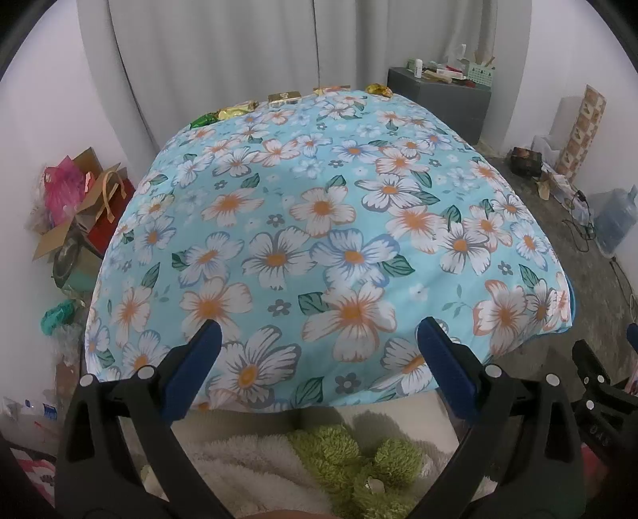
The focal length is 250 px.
- Tell me if pixel (501, 161) is beyond 0.6 m from the camera. Return JSON.
- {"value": true}
- What distance separates the gold box at (284, 96) from the camera in metres? No need to be exact. Return JSON.
- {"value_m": 0.46}
- Relative to pixel (211, 398), how far back does pixel (255, 58) sit in metres? No need to be exact. Return JSON.
- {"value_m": 0.66}
- From this vantage point, how far off is the blue floral cloth at (319, 223) in metres? No need to be exact. Return JSON.
- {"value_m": 0.24}
- Say the depth of pixel (213, 393). Report lengths in metres. No need to be exact. Return JSON.
- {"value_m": 0.14}
- Say which is more distant from the camera: pixel (337, 123) or pixel (355, 240). Return JSON.
- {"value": "pixel (337, 123)"}
- Distance of pixel (121, 262) from camera < 0.44 m? Return JSON.
- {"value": true}
- Let me check the distance from the gold box at (284, 96) to the blue floral cloth at (319, 223). Report lengths in metres. No need to be exact. Return JSON.
- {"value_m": 0.40}
